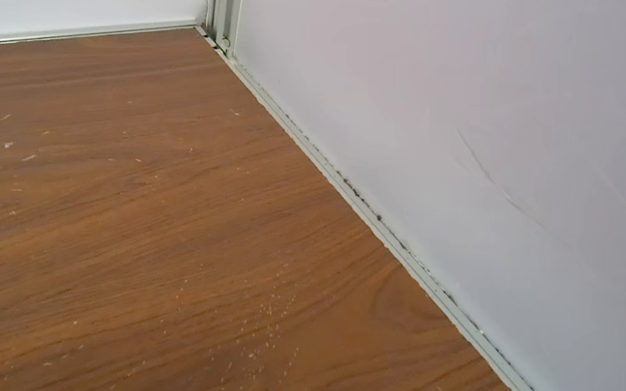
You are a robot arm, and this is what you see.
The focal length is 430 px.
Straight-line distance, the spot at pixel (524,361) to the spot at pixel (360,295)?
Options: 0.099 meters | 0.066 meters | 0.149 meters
0.099 meters

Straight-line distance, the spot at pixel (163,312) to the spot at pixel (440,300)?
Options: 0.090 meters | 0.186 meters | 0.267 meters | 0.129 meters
0.186 meters

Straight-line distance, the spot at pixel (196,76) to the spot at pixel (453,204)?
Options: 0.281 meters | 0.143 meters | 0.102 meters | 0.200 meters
0.281 meters

